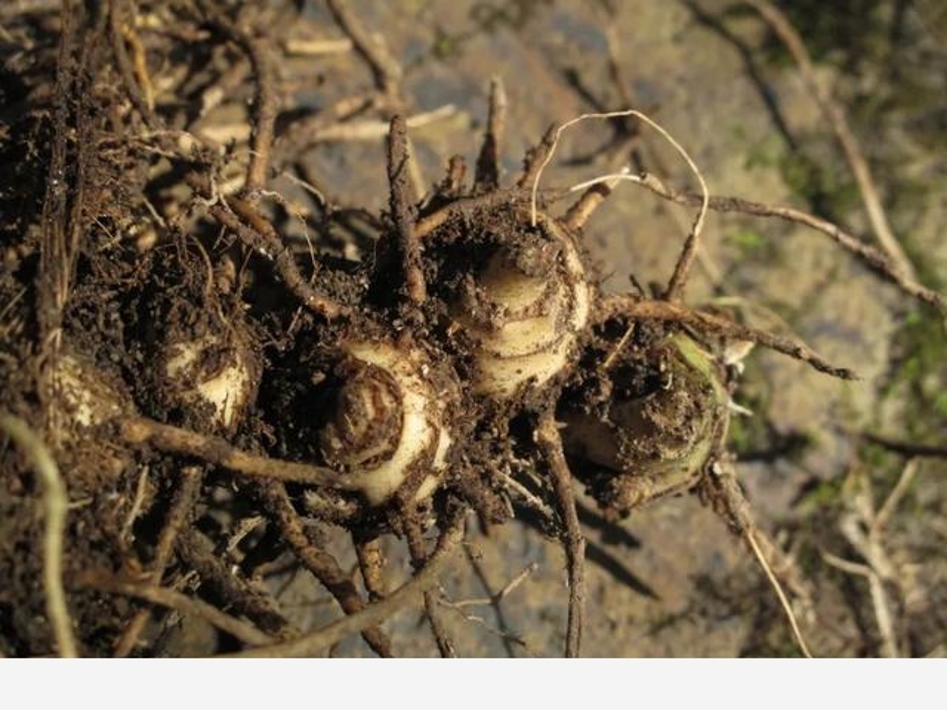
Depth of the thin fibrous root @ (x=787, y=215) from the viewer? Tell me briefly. Its depth is about 24.0 centimeters.
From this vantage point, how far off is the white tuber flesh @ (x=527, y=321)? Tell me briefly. Roughly 21.2 centimeters.
